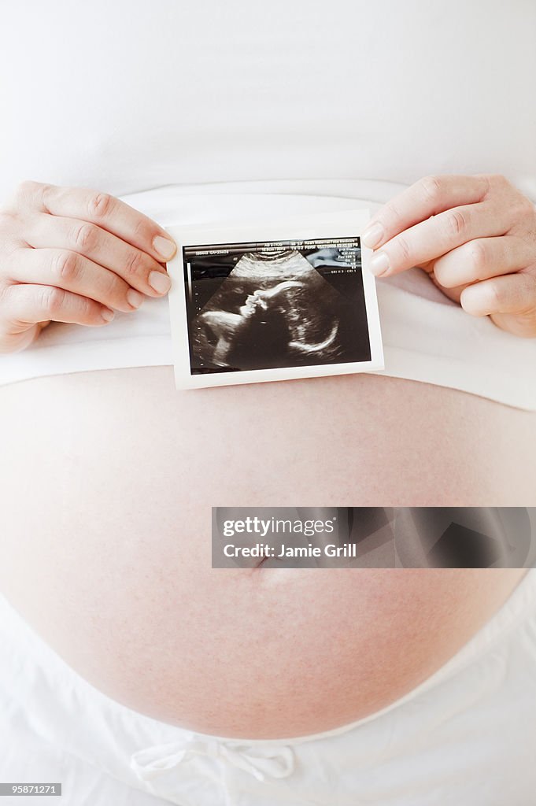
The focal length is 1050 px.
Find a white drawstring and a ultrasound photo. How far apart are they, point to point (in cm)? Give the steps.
White drawstring: pixel (214, 748), depth ≈ 61.4 cm
Ultrasound photo: pixel (275, 308), depth ≈ 53.8 cm
Offset in the image plane ≈ 25.4 cm
Depth offset = 61.4 − 53.8 = 7.6 cm
Straight-line distance = √(offset in the image plane² + depth offset²) = √(25.4² + 7.6²) = 26.5 cm
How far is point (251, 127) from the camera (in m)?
0.558
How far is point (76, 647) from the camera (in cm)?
57.2
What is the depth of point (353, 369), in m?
0.534
